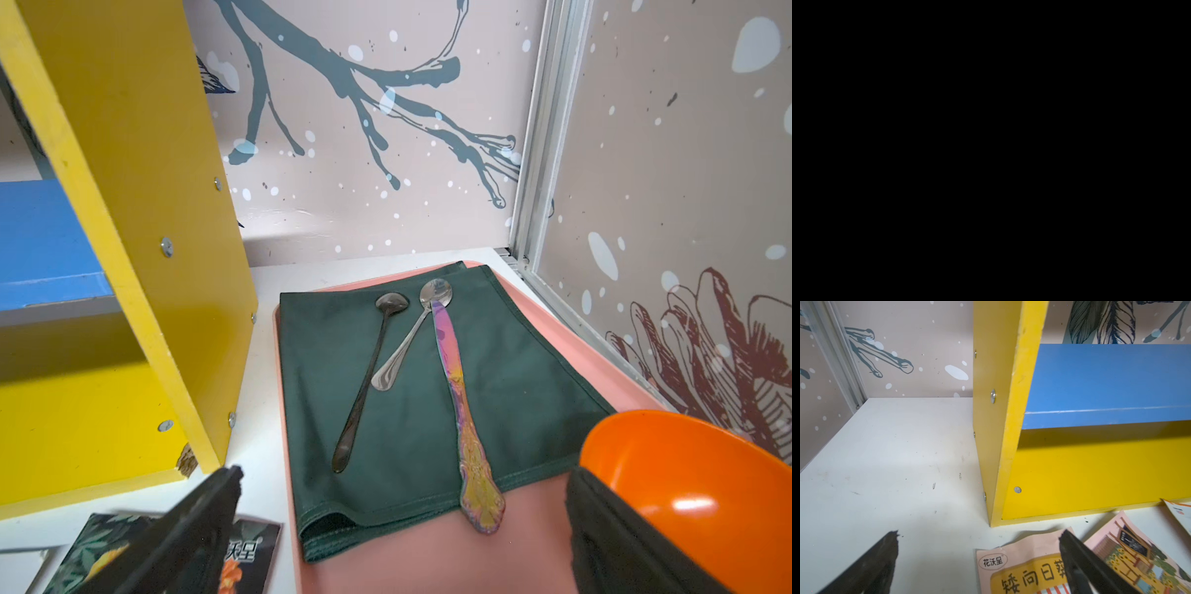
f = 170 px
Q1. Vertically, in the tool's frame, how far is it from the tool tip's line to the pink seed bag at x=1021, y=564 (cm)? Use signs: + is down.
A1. +8.4

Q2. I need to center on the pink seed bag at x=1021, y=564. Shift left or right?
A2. right

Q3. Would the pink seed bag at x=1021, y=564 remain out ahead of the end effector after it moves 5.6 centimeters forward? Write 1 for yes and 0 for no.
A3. 0

